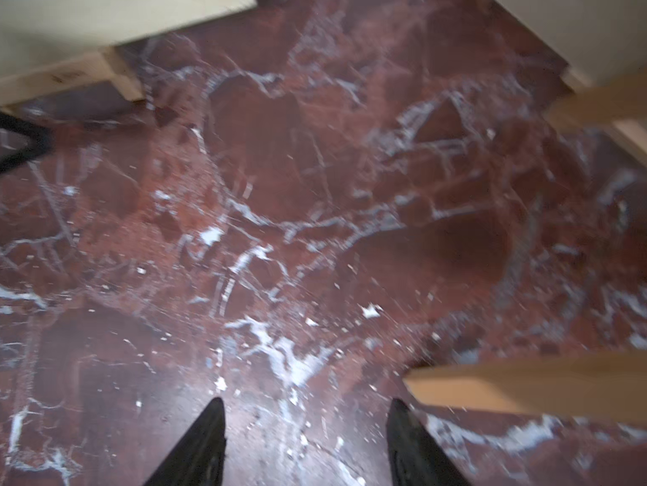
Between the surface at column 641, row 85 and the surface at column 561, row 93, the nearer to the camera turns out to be the surface at column 641, row 85.
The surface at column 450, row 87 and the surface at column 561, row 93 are 0.08 meters apart.
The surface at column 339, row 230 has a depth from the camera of 0.25 meters.
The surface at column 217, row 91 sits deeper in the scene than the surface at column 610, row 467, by 0.07 meters.
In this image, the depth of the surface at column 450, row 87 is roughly 0.25 meters.
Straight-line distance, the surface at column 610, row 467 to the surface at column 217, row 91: 0.42 meters.
